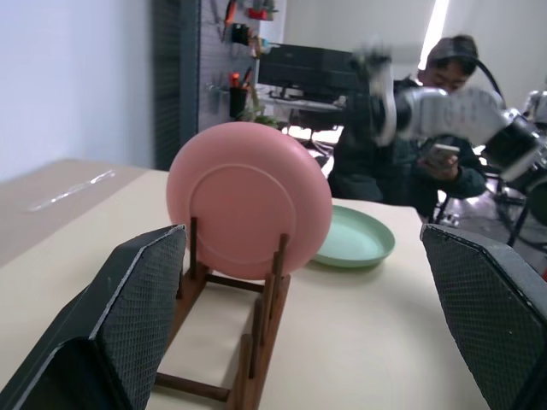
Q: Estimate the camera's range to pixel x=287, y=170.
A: 13.0 inches
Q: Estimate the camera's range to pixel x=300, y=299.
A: 15.8 inches
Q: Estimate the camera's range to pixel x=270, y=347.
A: 12.6 inches
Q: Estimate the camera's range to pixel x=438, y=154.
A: 41.3 inches
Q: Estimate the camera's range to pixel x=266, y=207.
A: 13.7 inches
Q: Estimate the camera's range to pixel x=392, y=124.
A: 16.4 inches
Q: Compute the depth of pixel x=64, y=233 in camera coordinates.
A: 18.9 inches
